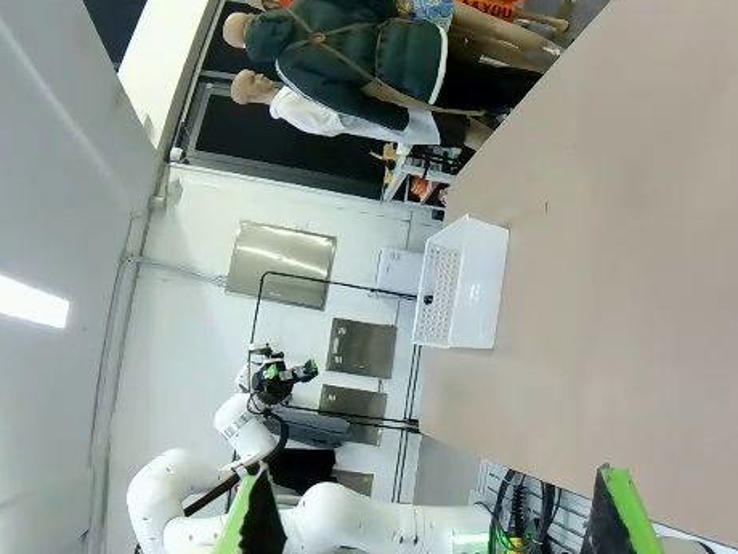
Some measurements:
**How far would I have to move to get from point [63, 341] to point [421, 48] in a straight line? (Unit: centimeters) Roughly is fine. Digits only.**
255

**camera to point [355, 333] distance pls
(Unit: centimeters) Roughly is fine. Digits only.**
440

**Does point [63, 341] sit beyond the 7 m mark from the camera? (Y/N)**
N.

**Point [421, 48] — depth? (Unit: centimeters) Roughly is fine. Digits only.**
213

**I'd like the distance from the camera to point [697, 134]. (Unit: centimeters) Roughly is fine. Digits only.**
45

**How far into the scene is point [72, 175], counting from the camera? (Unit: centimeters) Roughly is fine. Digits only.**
291

